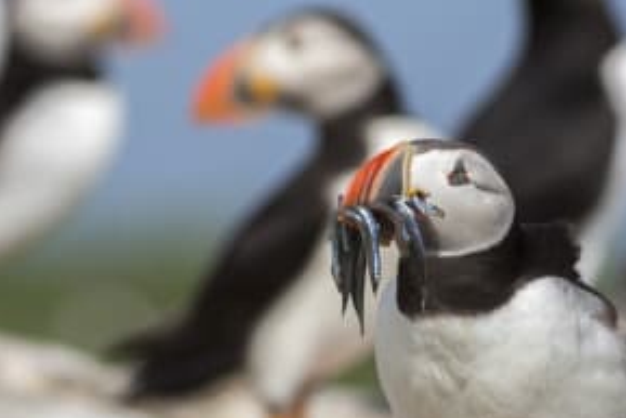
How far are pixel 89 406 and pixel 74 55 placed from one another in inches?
205

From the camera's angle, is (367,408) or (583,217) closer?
(583,217)

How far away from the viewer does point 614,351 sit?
830 cm

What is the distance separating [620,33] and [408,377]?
12943 millimetres

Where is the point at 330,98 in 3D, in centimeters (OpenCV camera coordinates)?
(7, -43, 1849)

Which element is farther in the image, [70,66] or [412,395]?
[70,66]

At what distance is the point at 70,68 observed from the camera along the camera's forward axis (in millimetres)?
24470

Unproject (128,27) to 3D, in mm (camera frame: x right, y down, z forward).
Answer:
(-976, -964, 24957)

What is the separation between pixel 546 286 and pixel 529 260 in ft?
0.31

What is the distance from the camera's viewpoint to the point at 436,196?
7.83 metres

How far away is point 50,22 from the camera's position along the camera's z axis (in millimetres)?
24674

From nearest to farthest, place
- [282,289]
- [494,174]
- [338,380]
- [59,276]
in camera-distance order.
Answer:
[494,174], [282,289], [338,380], [59,276]

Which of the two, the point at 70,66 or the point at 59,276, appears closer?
the point at 70,66

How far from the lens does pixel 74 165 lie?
78.8 feet

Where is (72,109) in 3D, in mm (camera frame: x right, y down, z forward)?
(-1237, -513, 24218)

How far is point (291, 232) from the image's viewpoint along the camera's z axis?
58.1 ft

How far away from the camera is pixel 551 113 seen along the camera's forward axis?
20071mm

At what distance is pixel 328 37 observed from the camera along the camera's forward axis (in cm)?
1868

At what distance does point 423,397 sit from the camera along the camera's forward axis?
8147 millimetres

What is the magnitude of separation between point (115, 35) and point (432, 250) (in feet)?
55.6

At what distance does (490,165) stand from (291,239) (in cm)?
977

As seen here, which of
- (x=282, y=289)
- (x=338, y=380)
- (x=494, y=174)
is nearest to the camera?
(x=494, y=174)

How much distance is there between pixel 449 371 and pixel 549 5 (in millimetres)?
13179
